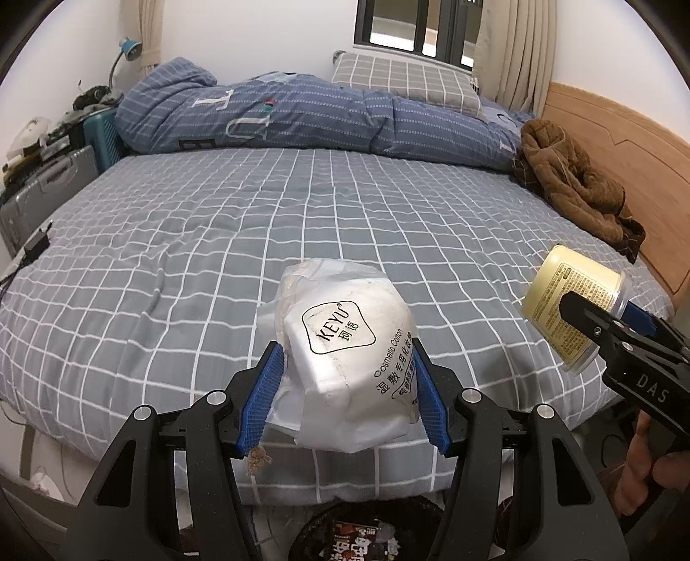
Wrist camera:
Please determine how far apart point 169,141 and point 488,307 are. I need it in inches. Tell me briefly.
About 41.6 in apart.
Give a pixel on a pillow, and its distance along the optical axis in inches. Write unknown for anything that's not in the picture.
406,80, 31.6 in
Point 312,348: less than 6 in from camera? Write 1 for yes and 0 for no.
1
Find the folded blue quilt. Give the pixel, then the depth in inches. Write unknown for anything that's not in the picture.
280,117, 27.1 in
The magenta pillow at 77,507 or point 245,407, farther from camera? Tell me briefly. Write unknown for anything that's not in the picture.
unknown
